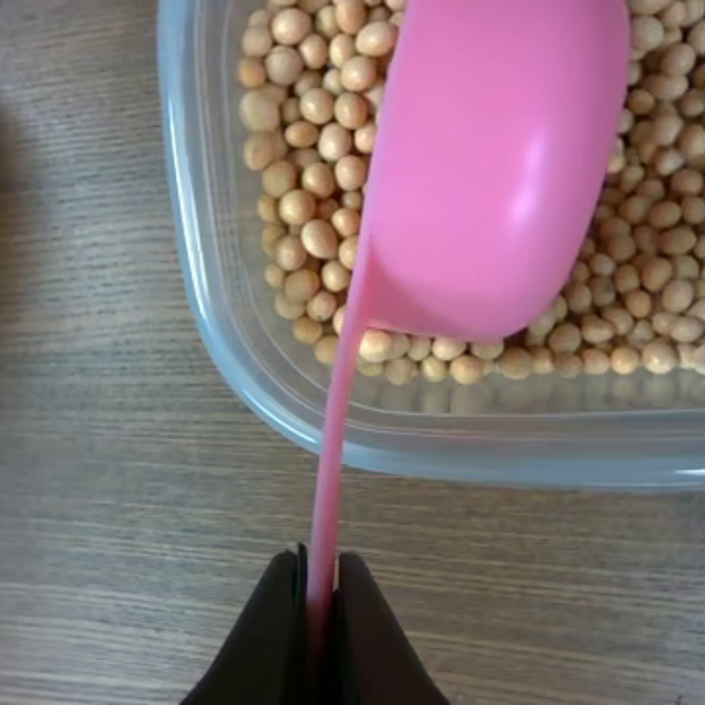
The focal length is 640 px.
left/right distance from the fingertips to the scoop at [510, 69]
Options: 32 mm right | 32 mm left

32 mm right

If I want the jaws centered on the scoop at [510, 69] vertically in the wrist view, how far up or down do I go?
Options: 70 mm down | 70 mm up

70 mm up

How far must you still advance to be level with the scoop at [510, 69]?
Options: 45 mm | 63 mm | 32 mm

45 mm

